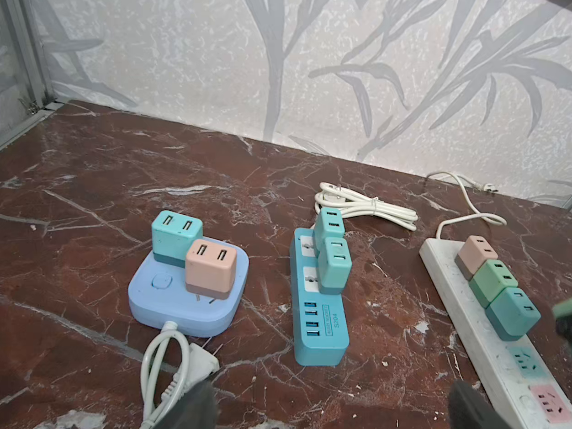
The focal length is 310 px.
For a viewer looking at a mirror reflection of this photo, which item sits on the left-hand side, the teal plug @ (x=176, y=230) or the white power strip?
Answer:
the white power strip
If someone pokes the right side of the teal plug from the camera's perspective, does it slide closer or farther with respect to the white power strip?
Answer:
farther
